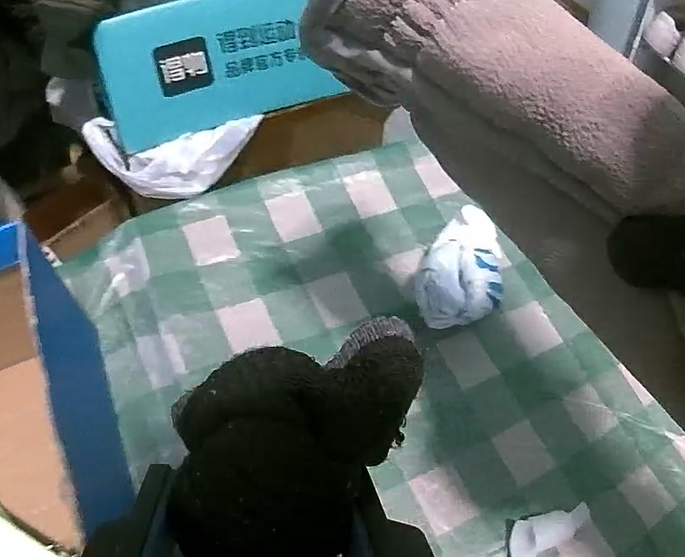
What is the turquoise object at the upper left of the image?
A box with printed lettering
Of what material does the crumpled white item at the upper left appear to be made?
Thin plastic
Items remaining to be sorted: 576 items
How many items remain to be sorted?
There are 576 items remaining to be sorted.
Please give distance of the green checked tablecloth located at (556, 414) from the spot located at (539, 143). Report lengths in cm.
23.1 cm
Is the spot located at (539, 143) more than 20 cm from where the picture was taken? Answer yes or no.
no
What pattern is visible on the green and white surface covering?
Checked
Between pixel (364, 184) and the green checked tablecloth located at (556, 414), which is further from where the shot was taken?
pixel (364, 184)
